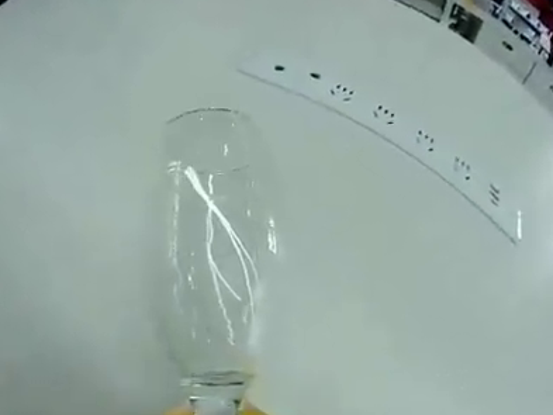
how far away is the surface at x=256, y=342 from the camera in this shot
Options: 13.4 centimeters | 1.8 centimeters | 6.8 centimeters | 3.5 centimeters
13.4 centimeters
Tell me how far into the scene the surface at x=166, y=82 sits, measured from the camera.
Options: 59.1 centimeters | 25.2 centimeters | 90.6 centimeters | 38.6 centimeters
25.2 centimeters
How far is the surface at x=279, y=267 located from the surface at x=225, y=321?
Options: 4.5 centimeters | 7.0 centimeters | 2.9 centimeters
4.5 centimeters
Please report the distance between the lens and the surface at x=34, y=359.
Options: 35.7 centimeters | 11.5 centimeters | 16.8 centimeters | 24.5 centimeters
11.5 centimeters
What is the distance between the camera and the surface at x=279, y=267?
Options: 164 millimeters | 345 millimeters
164 millimeters
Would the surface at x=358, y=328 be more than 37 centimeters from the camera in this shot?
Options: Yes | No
No
